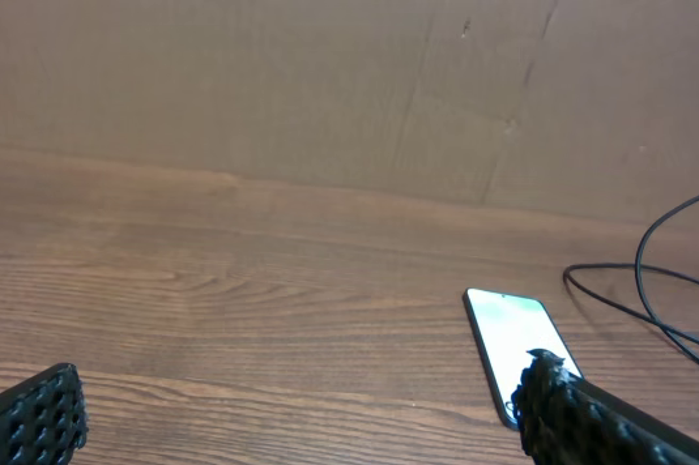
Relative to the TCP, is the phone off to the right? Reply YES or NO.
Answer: YES.
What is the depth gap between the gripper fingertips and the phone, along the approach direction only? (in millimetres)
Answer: Approximately 236 mm.
